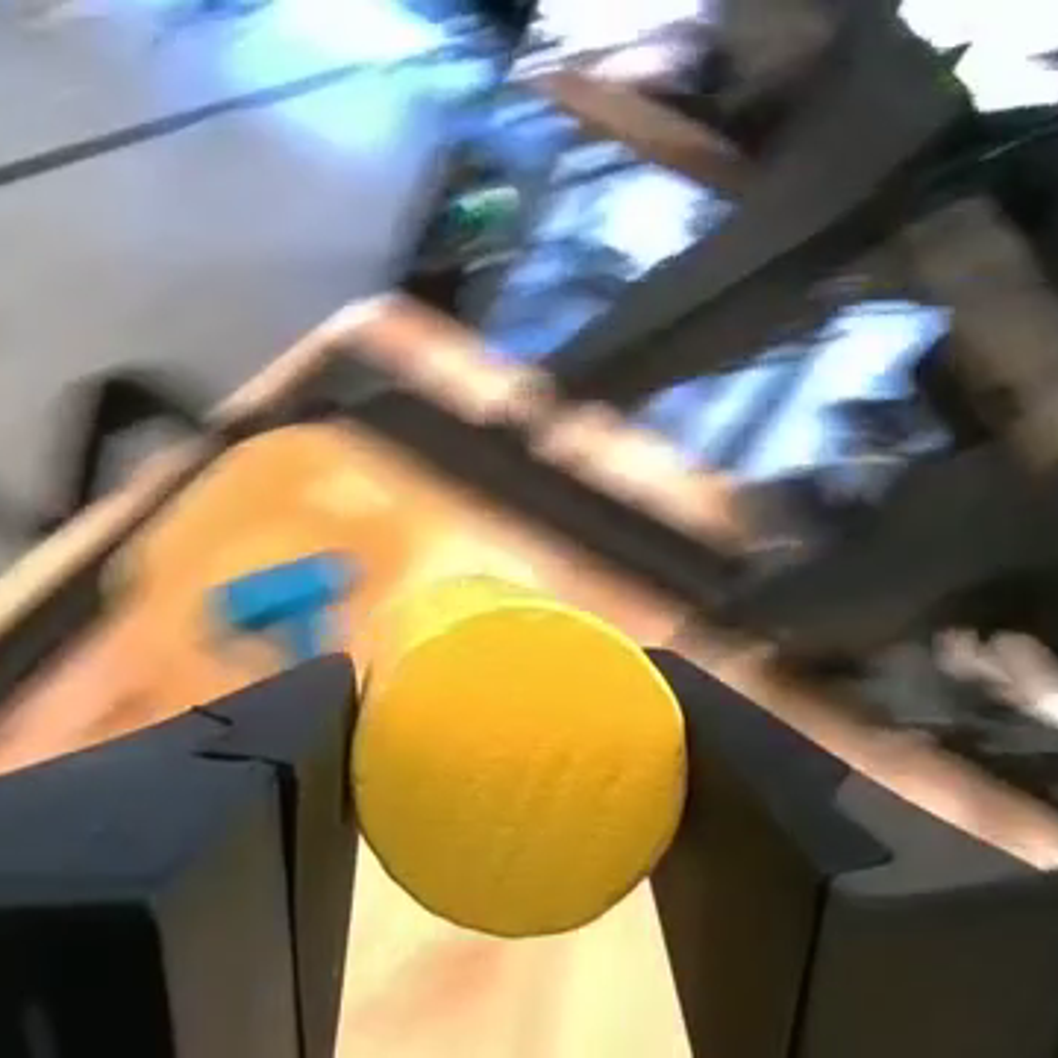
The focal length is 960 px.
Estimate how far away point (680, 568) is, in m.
0.613
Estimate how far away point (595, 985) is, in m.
0.384
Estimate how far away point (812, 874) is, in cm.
6.3
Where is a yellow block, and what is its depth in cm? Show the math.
Position in the image: (518, 745)
Opposite edges: (518, 589), (518, 936)
Size in pixels = 936 - 589 = 347 px
Actual size ~ 3.1 cm
Distance = focal length * actual size / size in pixels = 960 * 3.1 / 347 = 8.6 cm
